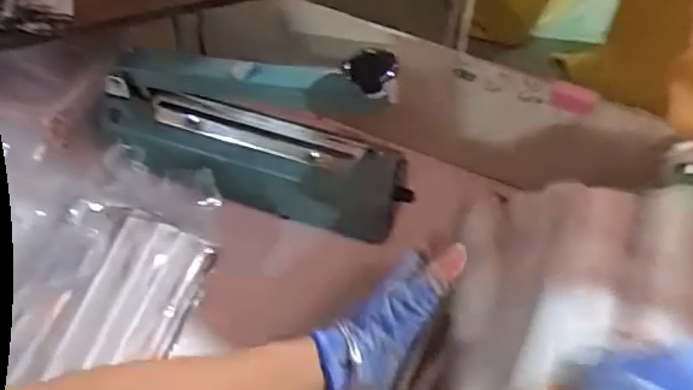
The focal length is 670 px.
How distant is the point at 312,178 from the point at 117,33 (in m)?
0.254

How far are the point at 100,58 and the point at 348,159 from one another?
0.963 ft

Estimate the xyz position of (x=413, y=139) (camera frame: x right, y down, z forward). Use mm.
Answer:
(72, -60, 721)

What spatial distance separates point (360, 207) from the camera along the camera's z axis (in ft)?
2.061

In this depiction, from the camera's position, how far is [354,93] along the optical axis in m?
0.568

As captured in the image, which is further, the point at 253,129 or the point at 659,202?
the point at 253,129

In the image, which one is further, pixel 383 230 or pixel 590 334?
pixel 383 230

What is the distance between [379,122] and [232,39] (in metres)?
0.177

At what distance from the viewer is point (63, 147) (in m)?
0.690

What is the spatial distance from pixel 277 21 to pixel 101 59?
19.2cm

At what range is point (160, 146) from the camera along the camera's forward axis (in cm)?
67.9

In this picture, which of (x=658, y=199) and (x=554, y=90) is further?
(x=554, y=90)

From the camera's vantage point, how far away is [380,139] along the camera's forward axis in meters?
0.730

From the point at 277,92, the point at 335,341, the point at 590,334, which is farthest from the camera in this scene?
the point at 277,92

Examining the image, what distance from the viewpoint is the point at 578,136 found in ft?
2.137

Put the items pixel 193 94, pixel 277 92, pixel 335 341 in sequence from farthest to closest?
1. pixel 193 94
2. pixel 277 92
3. pixel 335 341

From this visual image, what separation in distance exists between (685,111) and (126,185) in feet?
1.796

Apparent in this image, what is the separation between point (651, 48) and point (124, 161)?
4.061ft

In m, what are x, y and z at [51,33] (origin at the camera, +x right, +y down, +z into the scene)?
(-0.278, -0.152, 0.629)

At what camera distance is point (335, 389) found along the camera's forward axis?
475 mm

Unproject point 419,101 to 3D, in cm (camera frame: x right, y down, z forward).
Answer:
(7.4, -9.5, 68.0)

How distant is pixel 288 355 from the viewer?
472 mm

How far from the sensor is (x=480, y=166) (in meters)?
0.721
